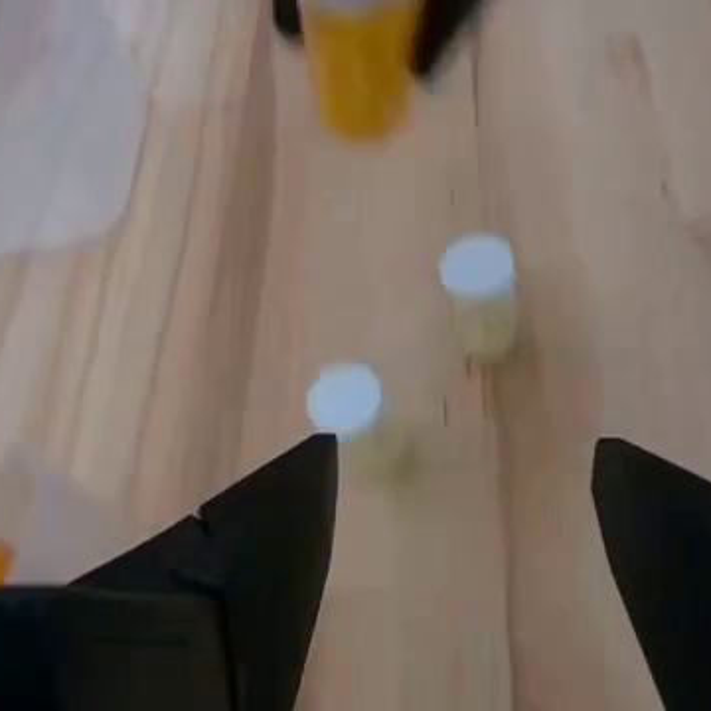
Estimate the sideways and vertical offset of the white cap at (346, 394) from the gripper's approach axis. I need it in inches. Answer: It's 1.4 inches to the left and 1.2 inches down in the gripper's frame.
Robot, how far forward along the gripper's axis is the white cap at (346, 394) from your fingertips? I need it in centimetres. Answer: About 10.5 centimetres along the axis.
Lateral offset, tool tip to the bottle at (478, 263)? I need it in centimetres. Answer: It's 1.1 centimetres to the right.
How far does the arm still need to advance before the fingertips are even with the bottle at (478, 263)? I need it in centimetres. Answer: Approx. 13.4 centimetres.
